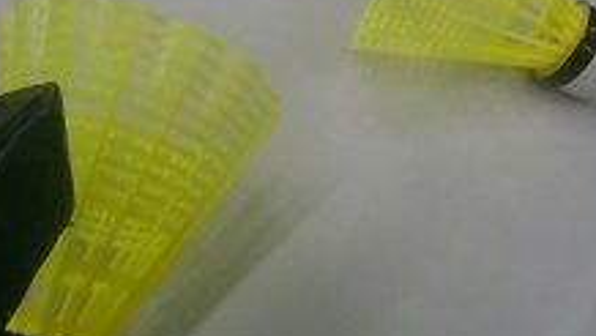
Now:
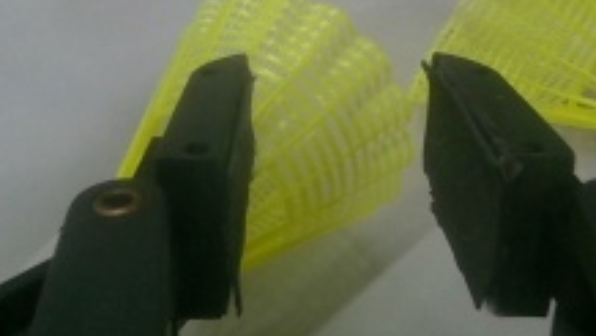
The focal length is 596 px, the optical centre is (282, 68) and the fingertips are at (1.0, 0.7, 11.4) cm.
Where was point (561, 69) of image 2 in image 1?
[492, 5]
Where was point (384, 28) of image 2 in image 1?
out of view
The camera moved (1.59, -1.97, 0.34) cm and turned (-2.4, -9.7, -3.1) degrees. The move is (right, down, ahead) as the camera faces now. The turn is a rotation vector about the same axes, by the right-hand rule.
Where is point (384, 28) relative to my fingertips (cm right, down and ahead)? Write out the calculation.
Match in image 1: out of view, so can't triangulate
Depth ≈ 20.6 cm
Right of the camera = (x - centre x) · depth / focal length = (384 - 282) · 20.6 / 596 = 3.5 cm
Down from the camera = (y - centre y) · depth / focal length = (28 - 68) · 20.6 / 596 = -1.4 cm
From the fingertips = (right, down, depth) - fingertips = (3.5, -1.4, 20.6) - (1.0, 0.7, 11.4) = (2.5, -2.1, 9.2) cm
Is that point where the fingertips would close? no
